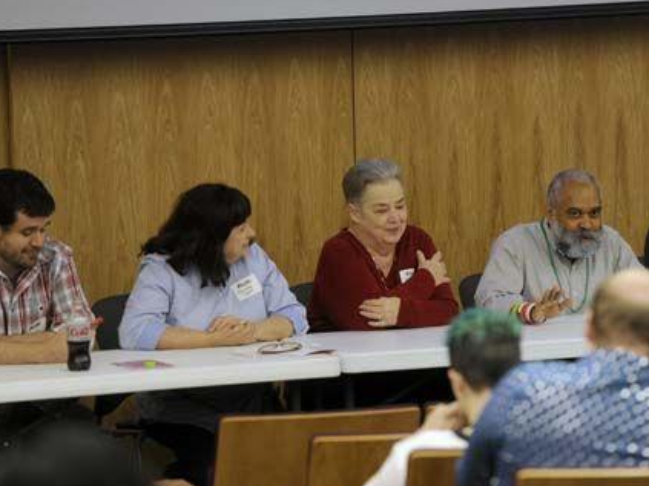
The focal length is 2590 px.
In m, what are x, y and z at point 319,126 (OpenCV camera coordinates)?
(-0.02, -0.52, 11.57)

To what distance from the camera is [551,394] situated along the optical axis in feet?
16.8

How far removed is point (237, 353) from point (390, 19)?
9.26ft

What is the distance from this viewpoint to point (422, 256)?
958cm

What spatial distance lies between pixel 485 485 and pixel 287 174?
6.45m

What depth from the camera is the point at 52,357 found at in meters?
8.37

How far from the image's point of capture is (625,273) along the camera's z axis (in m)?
5.44

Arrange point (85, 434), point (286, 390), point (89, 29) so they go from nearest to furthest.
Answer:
point (85, 434) < point (286, 390) < point (89, 29)

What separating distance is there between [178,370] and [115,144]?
11.1ft

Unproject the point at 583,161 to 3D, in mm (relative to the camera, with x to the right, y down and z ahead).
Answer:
(1189, -373, 11856)

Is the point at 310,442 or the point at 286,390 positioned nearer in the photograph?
the point at 310,442

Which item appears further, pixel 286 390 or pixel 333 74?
pixel 333 74

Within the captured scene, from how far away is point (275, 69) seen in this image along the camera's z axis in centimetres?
1151

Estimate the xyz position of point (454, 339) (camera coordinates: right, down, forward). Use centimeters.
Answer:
(28, 21, 556)

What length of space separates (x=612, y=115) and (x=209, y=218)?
344 cm

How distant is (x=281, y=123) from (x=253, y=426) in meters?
5.01

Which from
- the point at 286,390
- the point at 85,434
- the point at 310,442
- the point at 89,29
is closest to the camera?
the point at 85,434

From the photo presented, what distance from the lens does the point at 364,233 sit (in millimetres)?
9518

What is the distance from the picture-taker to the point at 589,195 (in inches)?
381

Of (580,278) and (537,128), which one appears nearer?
(580,278)

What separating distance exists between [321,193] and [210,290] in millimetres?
2625

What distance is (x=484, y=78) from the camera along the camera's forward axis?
38.5ft

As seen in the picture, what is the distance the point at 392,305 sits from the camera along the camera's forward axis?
30.6 ft
